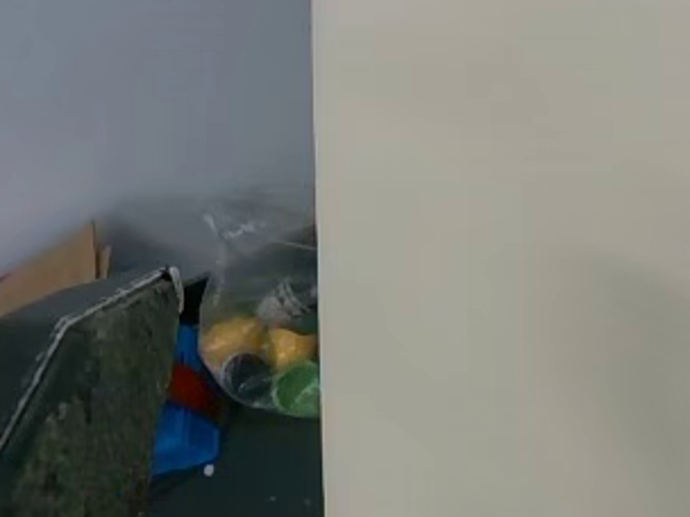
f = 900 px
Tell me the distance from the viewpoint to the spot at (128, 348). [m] 0.086
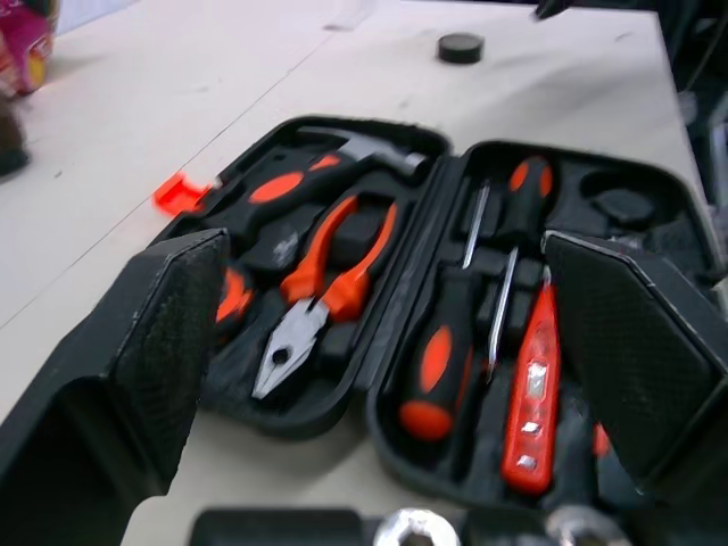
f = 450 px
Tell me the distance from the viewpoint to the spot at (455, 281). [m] 0.232
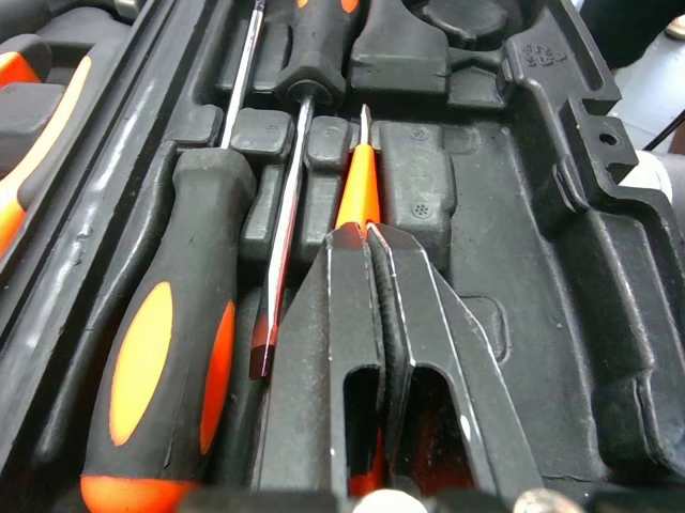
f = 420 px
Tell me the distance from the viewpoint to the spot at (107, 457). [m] 0.071
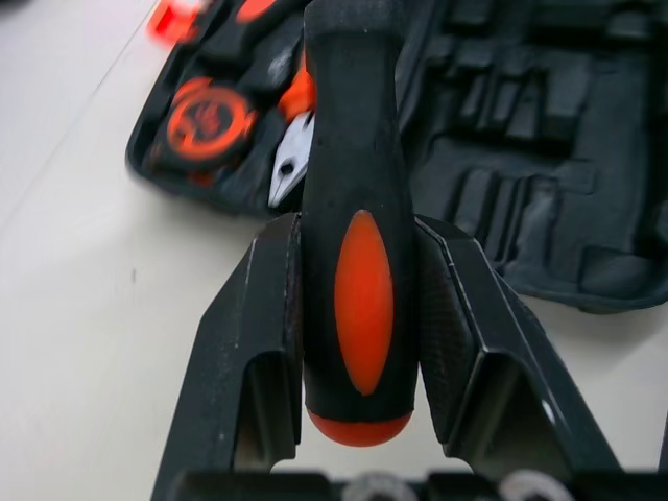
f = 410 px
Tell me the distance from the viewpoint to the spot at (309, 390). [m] 0.079
